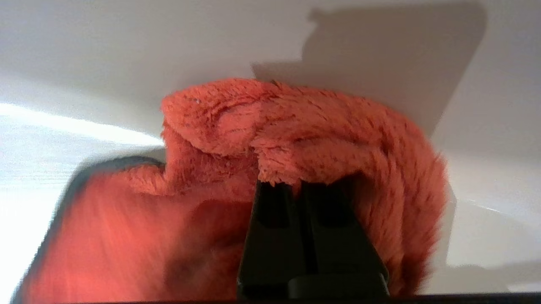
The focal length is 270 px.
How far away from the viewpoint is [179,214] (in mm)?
125

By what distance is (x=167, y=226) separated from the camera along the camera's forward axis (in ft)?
0.411

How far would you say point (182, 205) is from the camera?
0.408 ft
